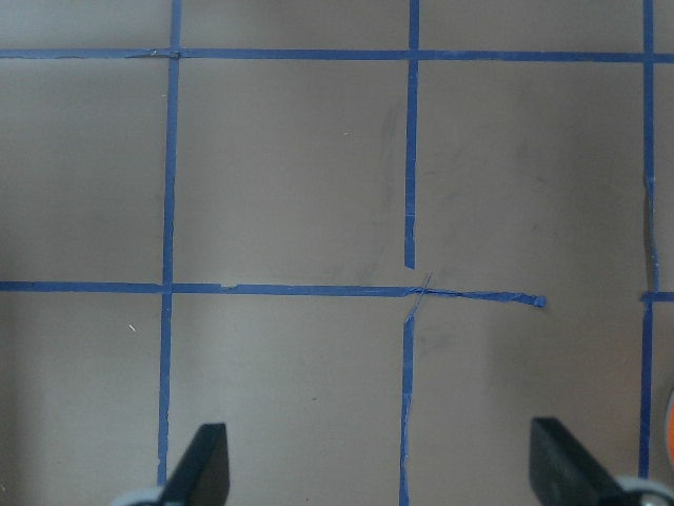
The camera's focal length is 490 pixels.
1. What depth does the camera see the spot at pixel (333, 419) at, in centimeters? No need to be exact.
49 centimeters, roughly.
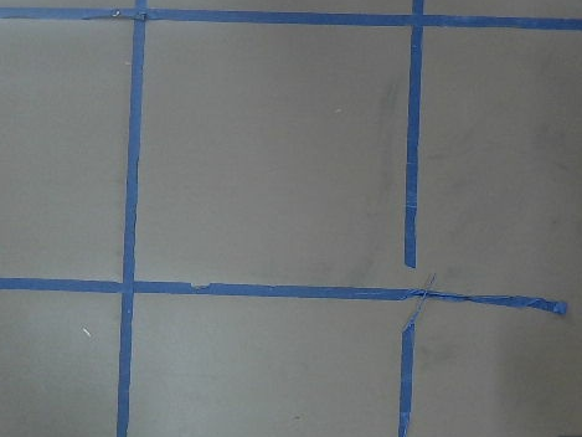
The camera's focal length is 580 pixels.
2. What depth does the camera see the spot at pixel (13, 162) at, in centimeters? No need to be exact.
52 centimeters, roughly.
